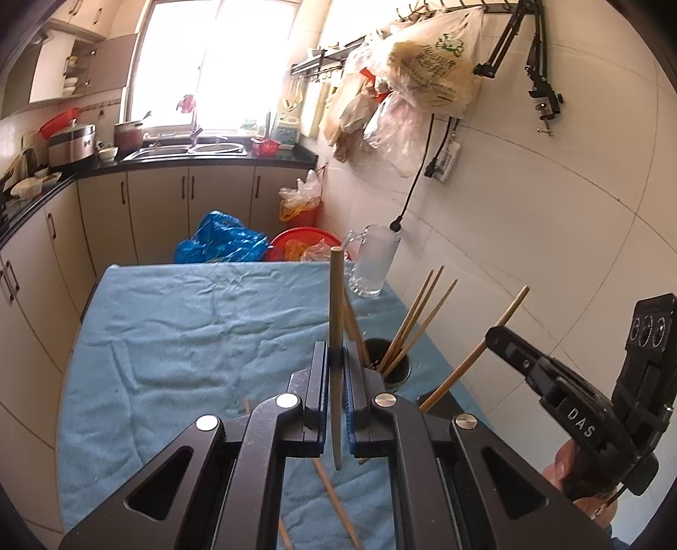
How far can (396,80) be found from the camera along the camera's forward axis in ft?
1.515

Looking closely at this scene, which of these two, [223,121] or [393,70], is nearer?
[393,70]

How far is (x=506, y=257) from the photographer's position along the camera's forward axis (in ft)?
1.559

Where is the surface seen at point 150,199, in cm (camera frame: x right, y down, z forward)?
(-99.1, -44.3, 107.7)

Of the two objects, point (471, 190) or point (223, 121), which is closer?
point (471, 190)

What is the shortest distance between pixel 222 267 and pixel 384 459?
500mm

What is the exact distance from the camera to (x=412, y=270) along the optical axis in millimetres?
754

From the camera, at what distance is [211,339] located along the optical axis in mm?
393

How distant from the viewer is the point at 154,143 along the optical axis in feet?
4.116

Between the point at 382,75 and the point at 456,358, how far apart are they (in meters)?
0.748

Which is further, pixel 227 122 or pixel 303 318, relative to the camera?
pixel 227 122

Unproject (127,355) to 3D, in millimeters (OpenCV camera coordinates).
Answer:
(-337, 118, 307)

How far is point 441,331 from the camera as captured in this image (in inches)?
25.95

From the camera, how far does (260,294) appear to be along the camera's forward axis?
1.692 feet

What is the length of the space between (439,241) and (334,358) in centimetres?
61.6

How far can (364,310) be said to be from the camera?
55.6 cm

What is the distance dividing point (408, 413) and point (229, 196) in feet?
4.740

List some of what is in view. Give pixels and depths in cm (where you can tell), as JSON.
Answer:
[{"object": "dark round holder", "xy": [394, 364], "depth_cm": 34.2}, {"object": "wooden chopstick", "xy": [337, 305]}, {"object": "red basin", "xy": [296, 241], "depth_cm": 101.3}, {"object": "sink counter", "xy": [191, 150]}, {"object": "glass mug", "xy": [375, 262]}, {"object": "blue plastic bag", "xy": [220, 241], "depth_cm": 84.0}]
